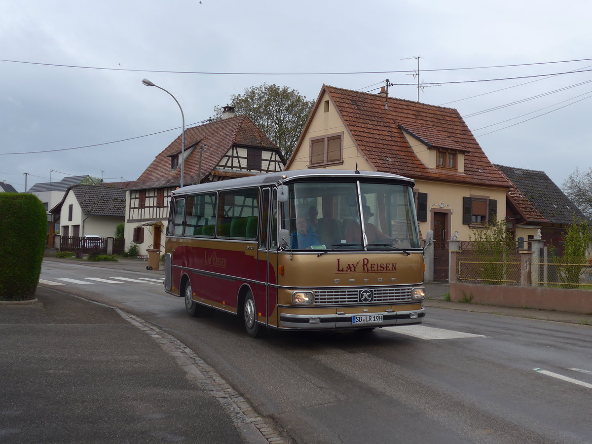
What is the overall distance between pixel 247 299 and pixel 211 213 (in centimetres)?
257

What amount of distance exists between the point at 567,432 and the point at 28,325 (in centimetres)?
891

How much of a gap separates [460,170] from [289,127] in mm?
25662

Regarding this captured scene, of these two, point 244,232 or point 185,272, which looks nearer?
point 244,232

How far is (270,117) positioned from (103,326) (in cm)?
4738

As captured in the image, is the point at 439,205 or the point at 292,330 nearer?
the point at 292,330

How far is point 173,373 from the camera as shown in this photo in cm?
791

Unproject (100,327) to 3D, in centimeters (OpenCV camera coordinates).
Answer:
(-347, 188, 1147)

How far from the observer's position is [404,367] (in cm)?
829

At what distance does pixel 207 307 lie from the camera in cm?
1316

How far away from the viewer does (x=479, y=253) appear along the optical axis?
18703 mm

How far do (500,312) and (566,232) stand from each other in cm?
293

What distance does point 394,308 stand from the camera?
32.2ft

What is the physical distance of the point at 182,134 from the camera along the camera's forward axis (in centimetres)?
3462

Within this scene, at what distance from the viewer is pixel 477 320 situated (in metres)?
13.9

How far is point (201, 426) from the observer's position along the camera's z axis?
224 inches

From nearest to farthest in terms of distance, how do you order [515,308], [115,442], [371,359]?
[115,442] < [371,359] < [515,308]

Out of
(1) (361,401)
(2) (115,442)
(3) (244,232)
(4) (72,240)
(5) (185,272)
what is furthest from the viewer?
(4) (72,240)

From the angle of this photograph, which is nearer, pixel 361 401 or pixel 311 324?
pixel 361 401

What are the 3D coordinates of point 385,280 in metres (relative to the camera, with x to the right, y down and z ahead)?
(1.34, 0.89, 9.73)

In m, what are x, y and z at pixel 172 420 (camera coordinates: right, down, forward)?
(-1.12, 1.80, 5.84)

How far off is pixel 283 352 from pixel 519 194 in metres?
33.8

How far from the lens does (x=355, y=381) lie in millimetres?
7535
